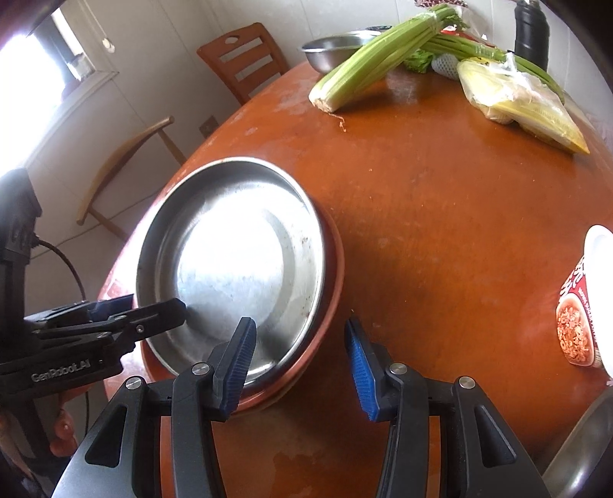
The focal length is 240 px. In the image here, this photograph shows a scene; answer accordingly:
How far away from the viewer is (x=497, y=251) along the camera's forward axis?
0.13 metres

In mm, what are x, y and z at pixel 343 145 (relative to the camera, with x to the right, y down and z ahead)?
(41, -117, 215)

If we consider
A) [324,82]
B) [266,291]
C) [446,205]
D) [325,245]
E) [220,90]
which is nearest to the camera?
[325,245]

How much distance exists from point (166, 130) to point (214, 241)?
98.2cm

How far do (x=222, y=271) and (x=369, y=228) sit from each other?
106 mm

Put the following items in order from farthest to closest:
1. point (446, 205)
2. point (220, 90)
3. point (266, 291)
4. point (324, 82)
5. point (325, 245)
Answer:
point (220, 90) → point (324, 82) → point (446, 205) → point (266, 291) → point (325, 245)

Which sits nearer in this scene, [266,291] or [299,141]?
[266,291]

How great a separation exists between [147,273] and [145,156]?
859 mm

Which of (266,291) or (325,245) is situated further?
(266,291)

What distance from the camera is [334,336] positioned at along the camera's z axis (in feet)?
0.45

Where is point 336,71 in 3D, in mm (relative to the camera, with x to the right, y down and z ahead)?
(42, -233, 218)

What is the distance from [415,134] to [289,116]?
0.17 m

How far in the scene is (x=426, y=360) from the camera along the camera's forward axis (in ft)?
0.38

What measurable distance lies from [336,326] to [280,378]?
0.171ft

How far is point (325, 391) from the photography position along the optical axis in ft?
0.40

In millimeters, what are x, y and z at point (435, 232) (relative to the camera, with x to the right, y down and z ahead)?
(94, -21, 149)

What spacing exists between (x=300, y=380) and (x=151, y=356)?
10.4cm

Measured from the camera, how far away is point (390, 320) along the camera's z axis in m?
0.13

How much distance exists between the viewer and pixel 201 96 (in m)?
0.85

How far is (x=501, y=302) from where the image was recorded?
114 millimetres

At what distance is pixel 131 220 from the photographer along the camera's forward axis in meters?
0.74

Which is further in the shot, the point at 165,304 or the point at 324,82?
the point at 324,82

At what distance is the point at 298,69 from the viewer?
1.254 feet
